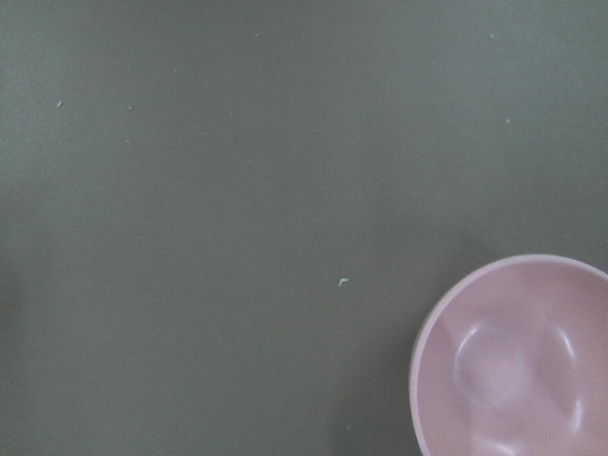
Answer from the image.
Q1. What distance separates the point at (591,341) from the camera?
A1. about 27.4 cm

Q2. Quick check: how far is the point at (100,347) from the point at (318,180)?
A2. about 18.1 cm

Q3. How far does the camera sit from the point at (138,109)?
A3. about 30.9 cm

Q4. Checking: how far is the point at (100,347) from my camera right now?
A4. about 28.6 cm

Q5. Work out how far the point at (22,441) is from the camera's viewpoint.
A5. about 27.6 cm

